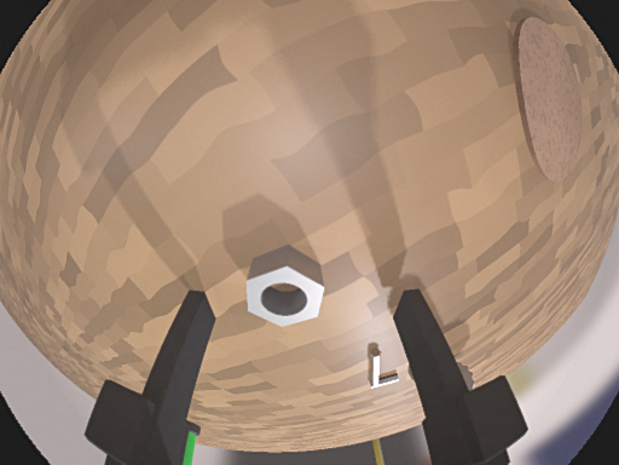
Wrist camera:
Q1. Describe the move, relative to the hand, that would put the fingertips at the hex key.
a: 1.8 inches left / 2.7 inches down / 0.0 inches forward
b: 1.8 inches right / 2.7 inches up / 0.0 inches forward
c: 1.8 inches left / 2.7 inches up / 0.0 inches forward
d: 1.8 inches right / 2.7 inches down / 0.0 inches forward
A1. d

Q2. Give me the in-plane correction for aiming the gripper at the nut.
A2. 0.3 inches left / 0.1 inches up.

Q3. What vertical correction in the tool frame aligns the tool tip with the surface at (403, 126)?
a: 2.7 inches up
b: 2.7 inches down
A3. a

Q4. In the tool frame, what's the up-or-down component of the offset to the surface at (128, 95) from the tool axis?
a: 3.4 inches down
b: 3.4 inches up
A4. b

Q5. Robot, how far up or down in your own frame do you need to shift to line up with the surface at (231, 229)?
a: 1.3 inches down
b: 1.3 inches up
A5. b

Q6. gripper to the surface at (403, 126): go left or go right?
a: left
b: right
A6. b

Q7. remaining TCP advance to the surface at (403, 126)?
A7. 0.4 inches.

